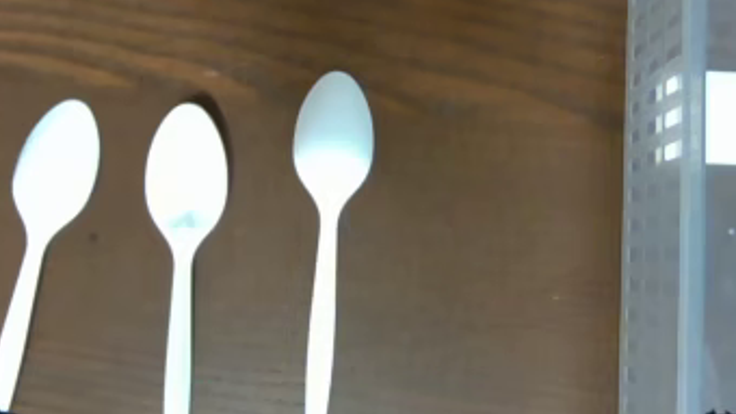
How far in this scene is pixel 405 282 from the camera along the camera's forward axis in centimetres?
32.9

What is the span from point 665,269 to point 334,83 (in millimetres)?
167

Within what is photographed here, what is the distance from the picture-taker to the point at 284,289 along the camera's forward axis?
1.071 feet

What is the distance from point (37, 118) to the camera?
0.329 meters

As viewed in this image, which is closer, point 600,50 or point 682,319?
point 682,319

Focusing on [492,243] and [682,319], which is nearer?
[682,319]

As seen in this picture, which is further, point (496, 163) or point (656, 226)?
point (496, 163)

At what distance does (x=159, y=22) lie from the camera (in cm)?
33.5

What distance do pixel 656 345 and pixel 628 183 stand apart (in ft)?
0.283

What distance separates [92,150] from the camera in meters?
0.326

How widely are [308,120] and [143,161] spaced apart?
0.262 feet

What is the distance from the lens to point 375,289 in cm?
32.8

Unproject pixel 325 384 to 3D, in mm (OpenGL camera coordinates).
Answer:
(-20, -82, -324)

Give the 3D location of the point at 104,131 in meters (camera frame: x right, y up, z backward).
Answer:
(-0.124, 0.036, -0.330)

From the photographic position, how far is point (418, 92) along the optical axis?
0.337m

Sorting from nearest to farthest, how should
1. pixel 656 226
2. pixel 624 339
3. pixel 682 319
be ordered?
pixel 682 319
pixel 656 226
pixel 624 339

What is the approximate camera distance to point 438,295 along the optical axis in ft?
1.080

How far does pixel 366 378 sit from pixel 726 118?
0.695ft

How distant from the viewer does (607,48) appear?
34.3 cm

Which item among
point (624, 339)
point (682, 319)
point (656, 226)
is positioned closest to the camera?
point (682, 319)

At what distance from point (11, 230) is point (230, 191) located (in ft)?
0.339

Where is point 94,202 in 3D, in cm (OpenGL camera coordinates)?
(-12.8, 0.2, -32.7)

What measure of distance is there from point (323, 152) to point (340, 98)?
0.091ft
